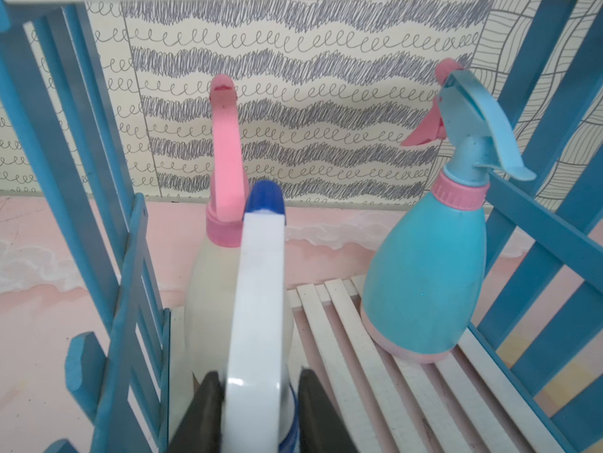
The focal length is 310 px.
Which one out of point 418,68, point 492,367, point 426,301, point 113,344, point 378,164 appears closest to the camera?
point 113,344

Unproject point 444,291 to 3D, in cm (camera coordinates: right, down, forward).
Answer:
(9.8, 4.2, 23.9)

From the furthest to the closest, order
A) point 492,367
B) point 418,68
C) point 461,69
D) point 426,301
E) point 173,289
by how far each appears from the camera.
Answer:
point 418,68 → point 173,289 → point 492,367 → point 426,301 → point 461,69

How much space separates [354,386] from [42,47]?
280mm

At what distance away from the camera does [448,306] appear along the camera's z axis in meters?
0.245

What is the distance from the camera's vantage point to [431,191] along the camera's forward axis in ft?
0.753

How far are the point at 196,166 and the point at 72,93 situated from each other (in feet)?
1.133

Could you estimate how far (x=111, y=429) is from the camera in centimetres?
11.1

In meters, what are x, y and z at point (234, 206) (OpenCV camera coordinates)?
(-0.032, -0.009, 0.142)

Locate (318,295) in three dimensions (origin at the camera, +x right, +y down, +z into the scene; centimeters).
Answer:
(1.4, 6.5, 32.6)

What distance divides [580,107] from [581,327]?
13.3 centimetres

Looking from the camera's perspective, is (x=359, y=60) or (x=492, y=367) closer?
(x=492, y=367)

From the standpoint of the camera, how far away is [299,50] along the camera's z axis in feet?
1.206

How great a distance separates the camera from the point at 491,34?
0.378 meters

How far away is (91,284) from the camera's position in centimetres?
12.3

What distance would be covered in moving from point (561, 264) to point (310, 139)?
0.292 metres

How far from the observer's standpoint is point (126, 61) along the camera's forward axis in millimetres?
355

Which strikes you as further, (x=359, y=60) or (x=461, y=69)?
(x=359, y=60)

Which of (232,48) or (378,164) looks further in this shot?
(378,164)

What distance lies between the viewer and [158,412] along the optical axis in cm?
22.1

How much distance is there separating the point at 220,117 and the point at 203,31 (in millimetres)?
262

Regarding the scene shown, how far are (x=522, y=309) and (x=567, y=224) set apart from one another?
0.243 feet

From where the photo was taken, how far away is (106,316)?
0.442 ft
